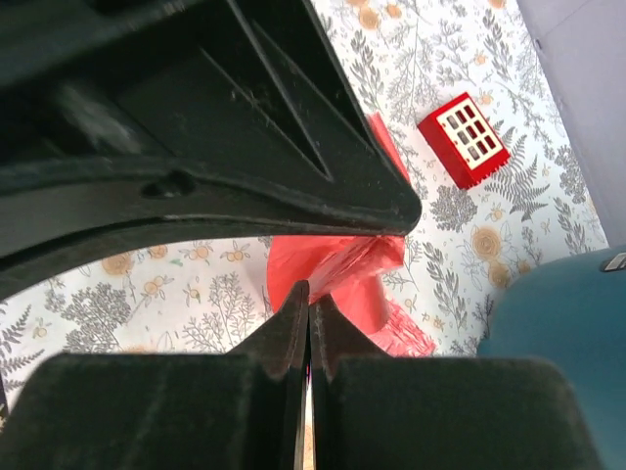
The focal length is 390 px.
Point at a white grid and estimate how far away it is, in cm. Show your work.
Location: (476, 147)
Edges: (452, 107), (488, 159)
Apparent size = sqrt((488 - 452)^2 + (159 - 107)^2) = 63 px
Physical size: about 7.4 cm
Distance = focal length * physical size / apparent size = 390 * 7.4 / 63 = 45.8 cm
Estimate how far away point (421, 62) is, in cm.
49.2
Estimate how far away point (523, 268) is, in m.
0.473
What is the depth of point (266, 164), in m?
0.090
